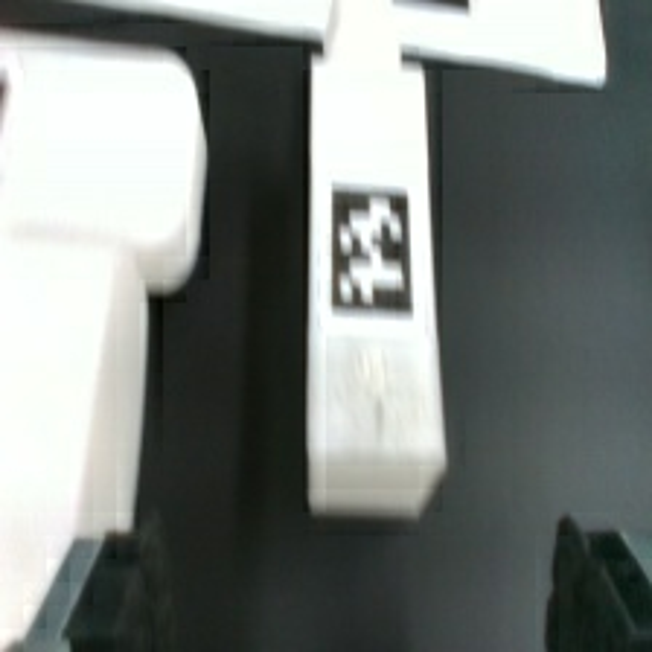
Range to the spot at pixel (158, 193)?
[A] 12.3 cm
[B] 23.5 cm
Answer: A
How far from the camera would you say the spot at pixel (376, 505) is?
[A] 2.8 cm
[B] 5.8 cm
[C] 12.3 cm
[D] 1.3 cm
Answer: C
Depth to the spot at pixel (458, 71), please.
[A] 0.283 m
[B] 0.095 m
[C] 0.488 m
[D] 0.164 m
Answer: D
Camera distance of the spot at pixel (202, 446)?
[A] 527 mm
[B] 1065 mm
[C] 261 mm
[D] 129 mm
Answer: D
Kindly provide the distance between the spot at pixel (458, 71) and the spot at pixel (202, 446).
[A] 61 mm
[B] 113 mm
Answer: B
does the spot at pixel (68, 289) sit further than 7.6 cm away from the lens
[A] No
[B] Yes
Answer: B
